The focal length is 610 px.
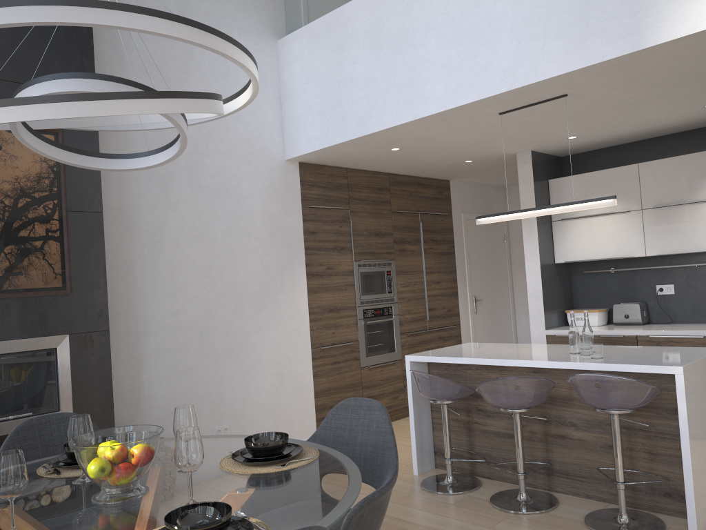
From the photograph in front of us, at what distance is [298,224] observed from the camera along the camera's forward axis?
535 centimetres

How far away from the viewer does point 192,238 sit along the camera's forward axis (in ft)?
15.1

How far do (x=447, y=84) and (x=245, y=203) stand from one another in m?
1.88

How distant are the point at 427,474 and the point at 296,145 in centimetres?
282

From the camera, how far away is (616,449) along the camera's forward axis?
3.27 meters

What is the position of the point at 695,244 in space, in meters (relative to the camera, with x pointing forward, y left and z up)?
(4.93, -2.76, 0.16)

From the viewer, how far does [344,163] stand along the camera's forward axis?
564 centimetres

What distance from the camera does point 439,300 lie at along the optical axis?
22.0ft

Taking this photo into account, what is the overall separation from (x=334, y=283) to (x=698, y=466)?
3.25m

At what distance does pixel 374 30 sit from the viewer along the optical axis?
453 centimetres

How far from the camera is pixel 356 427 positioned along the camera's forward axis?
2563 millimetres

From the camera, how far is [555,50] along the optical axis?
3532 mm

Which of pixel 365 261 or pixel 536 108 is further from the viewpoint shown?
pixel 365 261

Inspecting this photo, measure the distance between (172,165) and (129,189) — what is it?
393mm

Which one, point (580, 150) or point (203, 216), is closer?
point (203, 216)

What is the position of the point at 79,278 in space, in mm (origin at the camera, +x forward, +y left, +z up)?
(3683, 1647, -81)

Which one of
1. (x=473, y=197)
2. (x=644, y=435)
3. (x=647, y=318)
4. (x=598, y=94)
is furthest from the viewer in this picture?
(x=473, y=197)

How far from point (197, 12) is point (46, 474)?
3760 mm

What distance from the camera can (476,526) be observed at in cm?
338

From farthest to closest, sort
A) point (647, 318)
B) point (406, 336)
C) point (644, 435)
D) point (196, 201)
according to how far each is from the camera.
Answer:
point (406, 336), point (647, 318), point (196, 201), point (644, 435)

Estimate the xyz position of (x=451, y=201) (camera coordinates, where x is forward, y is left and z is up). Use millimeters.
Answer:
(6983, -1122, 720)

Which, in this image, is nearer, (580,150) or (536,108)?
(536,108)

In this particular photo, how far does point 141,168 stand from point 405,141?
3042 millimetres
